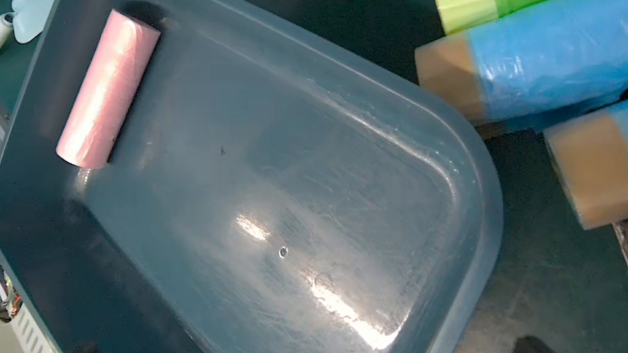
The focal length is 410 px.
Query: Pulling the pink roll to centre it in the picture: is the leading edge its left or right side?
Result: Right.
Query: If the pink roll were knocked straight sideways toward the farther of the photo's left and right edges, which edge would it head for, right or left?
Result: Right.
